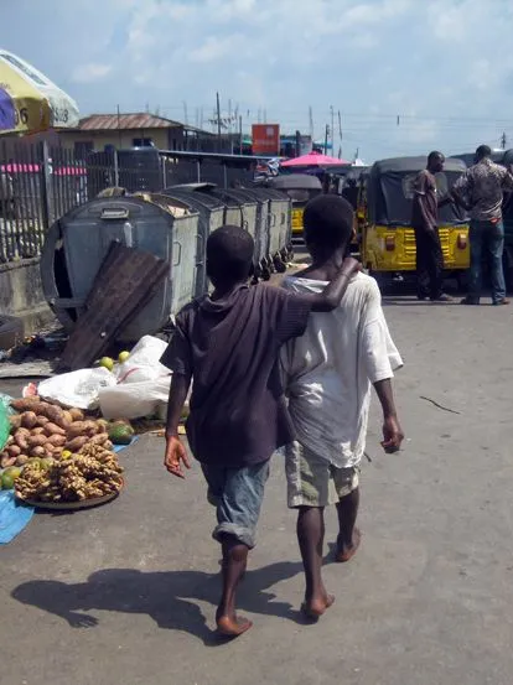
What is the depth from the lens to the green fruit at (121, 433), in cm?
645.3
